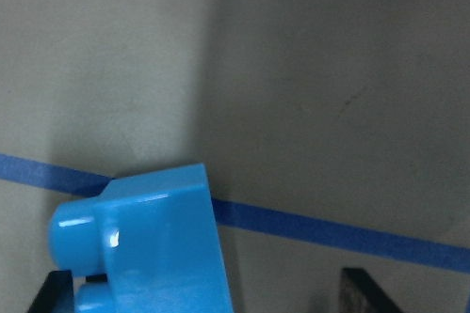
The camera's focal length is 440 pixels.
- the blue block at x=146, y=233 in-plane fingertip correction: 1 inch left / 1 inch up
